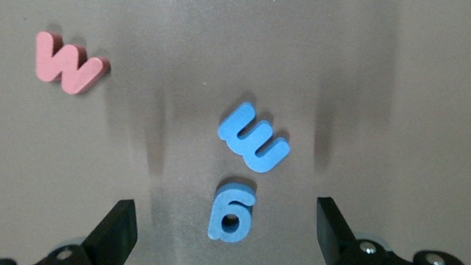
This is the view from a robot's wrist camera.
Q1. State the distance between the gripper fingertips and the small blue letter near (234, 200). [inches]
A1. 0.4 inches

